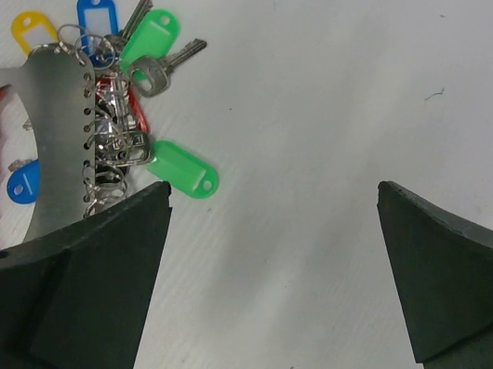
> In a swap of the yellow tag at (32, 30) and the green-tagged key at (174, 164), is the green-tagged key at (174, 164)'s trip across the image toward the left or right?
Left.
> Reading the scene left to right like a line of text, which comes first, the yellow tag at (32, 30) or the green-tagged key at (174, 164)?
The yellow tag.
